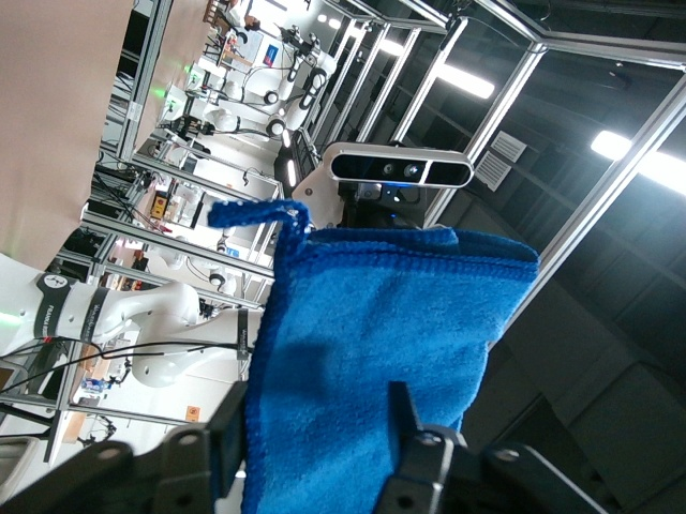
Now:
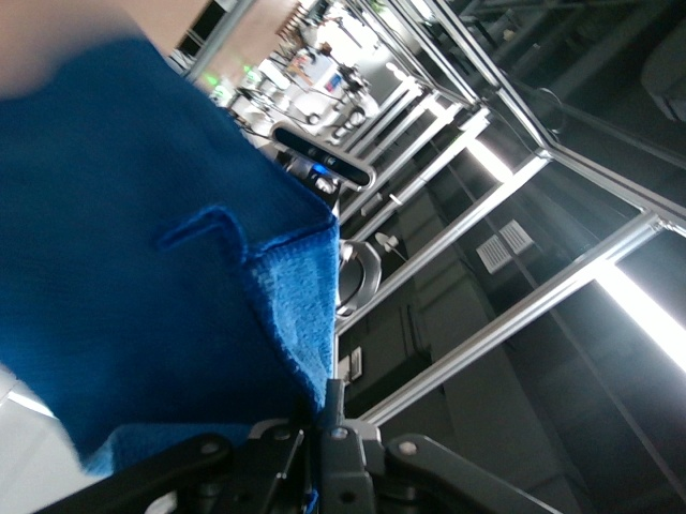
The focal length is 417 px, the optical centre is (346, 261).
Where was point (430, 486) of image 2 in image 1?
on the gripper
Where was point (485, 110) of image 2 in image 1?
[464, 23]
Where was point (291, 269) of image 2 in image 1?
moved
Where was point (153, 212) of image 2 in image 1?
moved
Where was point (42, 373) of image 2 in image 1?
moved
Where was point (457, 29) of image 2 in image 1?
out of view
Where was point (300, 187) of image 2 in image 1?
moved
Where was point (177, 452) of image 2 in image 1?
on the gripper
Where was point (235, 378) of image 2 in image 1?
moved
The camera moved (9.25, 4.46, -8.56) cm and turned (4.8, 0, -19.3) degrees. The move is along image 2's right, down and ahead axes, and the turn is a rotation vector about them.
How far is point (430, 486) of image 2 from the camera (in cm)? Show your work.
Same point in image 1: it moves with the camera, so can't triangulate
Depth by eye ≈ 9.7 cm
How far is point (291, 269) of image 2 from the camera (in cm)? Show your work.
Same point in image 1: it moved, so can't triangulate
Depth by eye ≈ 13.0 cm
